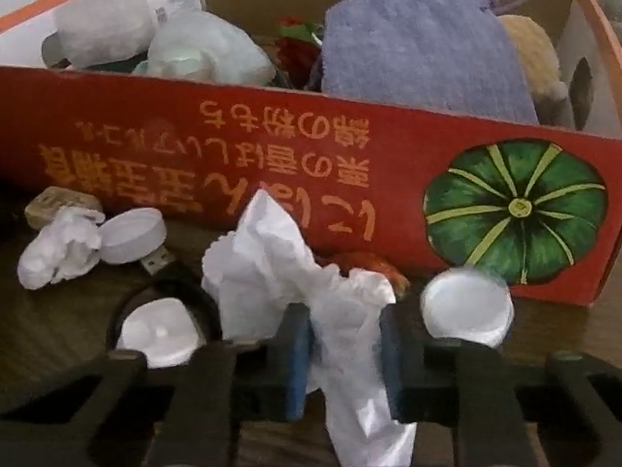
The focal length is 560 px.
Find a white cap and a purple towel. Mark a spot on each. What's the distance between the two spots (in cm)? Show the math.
White cap: at (158, 329), depth ≈ 17.0 cm
Purple towel: at (428, 42), depth ≈ 26.4 cm
Gap across the image ≈ 15.5 cm
Depth gap = 26.4 - 17.0 = 9.4 cm
Distance = √(gap across the image² + depth gap²) = √(15.5² + 9.4²) = 18.1 cm
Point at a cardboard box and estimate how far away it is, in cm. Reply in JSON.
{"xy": [353, 169], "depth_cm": 18.2}
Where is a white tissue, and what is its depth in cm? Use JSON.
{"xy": [63, 251], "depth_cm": 18.8}
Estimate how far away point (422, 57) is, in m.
0.260
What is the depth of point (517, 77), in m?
0.255
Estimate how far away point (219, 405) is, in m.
0.073
